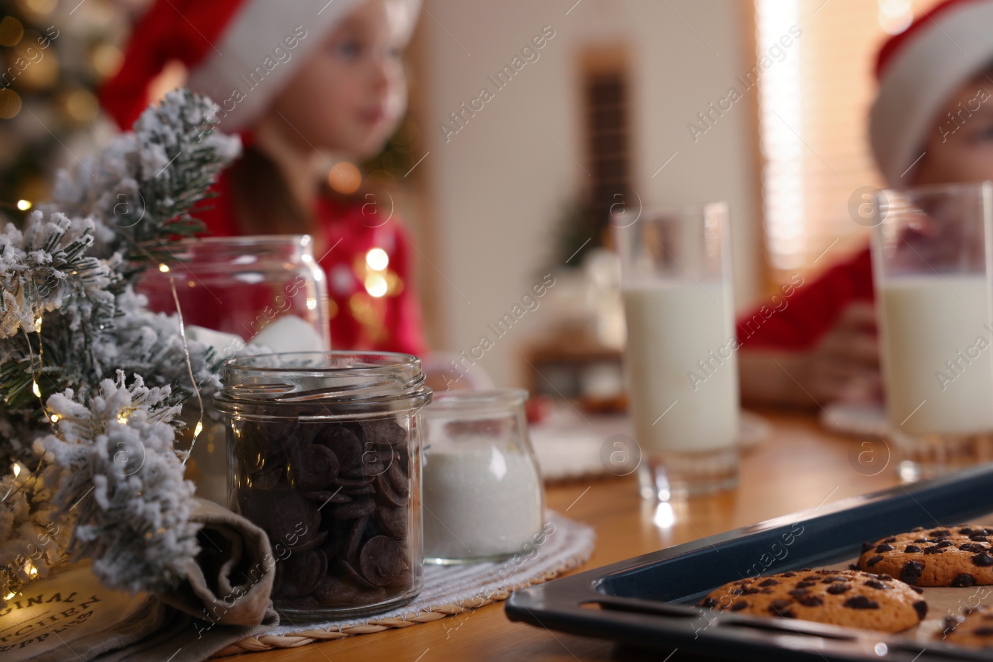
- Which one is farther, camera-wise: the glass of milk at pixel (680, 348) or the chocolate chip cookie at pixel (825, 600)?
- The glass of milk.
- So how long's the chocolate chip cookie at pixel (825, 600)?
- 3.2 inches.
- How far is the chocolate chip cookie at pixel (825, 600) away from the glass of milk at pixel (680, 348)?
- 11.6 inches.
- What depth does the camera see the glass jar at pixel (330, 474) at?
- 20.8 inches.
